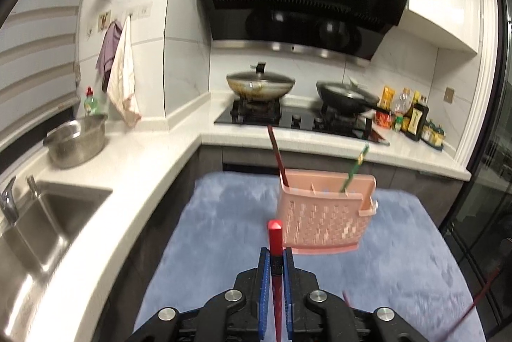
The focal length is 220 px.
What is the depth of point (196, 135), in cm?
70.3
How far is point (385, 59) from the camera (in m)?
1.01
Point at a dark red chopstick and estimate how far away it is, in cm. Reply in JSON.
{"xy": [270, 129], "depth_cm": 32.8}
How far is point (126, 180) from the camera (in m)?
0.45
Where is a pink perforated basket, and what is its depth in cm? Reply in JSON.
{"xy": [325, 220], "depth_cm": 37.2}
